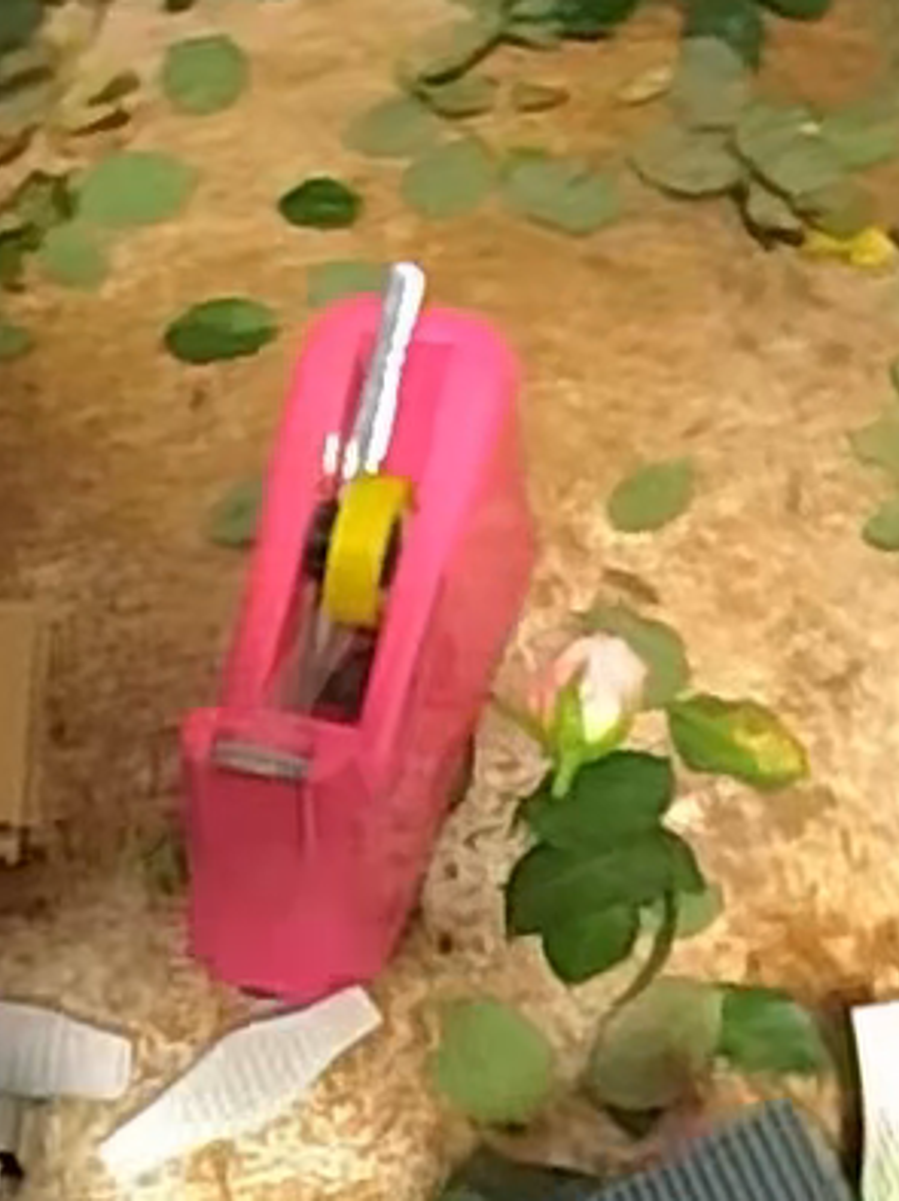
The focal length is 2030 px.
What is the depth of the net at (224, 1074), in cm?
59.7
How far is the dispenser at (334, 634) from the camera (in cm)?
64.0
